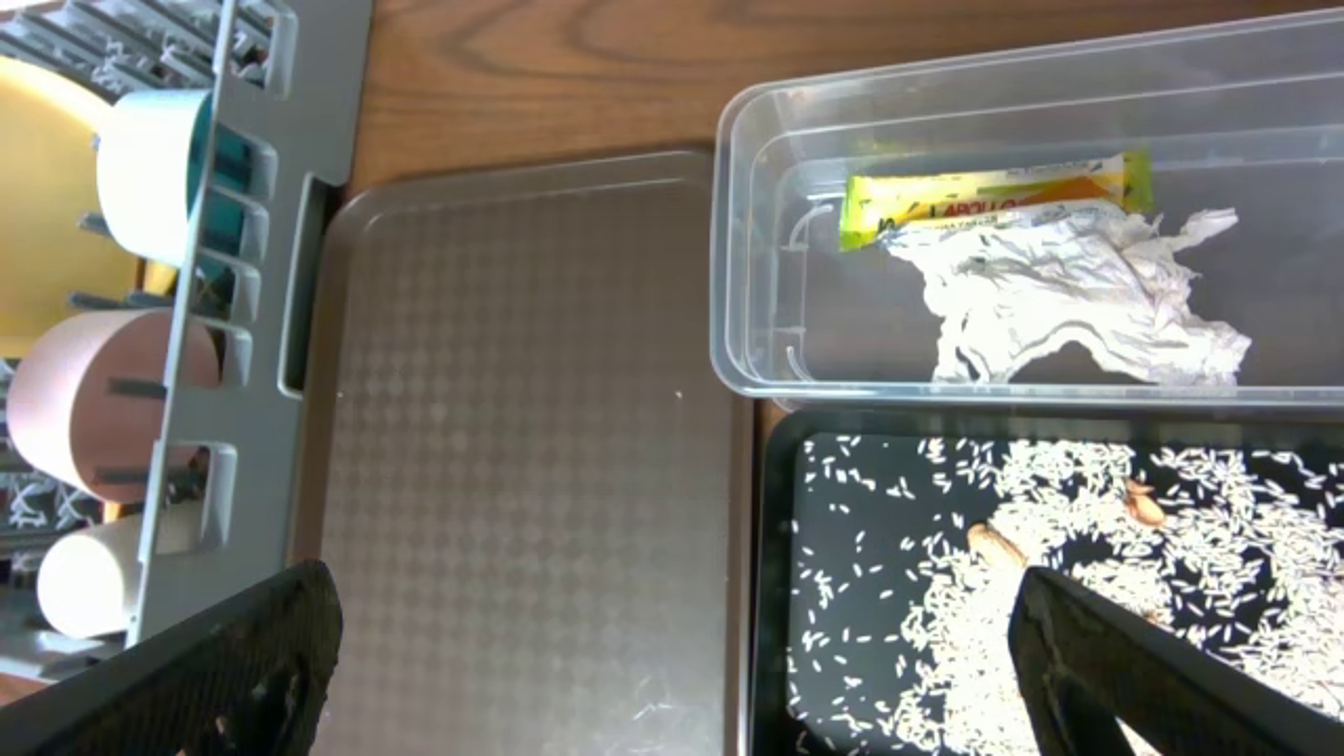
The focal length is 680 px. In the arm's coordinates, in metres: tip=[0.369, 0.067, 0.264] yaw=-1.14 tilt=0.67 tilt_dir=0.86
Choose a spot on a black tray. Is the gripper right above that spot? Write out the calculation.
Black tray: at (1313, 437)
Spot straight below the gripper: (833, 532)
Offset right in the image ≈ 0.203 m
Offset up in the image ≈ 0.043 m
Image right, in the arm's axes = (cos(yaw), sin(yaw)) = (cos(-1.14), sin(-1.14)) = (0.418, -0.909)
Image up, in the arm's axes = (-sin(yaw), cos(yaw)) = (0.909, 0.418)
Move = offset right × image right + offset up × image up = 0.203 × (0.418, -0.909) + 0.043 × (0.909, 0.418) = (0.124, -0.167) m
New position = tip + move = (0.369, 0.067) + (0.124, -0.167) = (0.493, -0.100) m
Length of the move = √(0.124² + (-0.167)²) = 0.208 m
Lined up (within 0.02 m)? 0.208 ≥ 0.02, so no
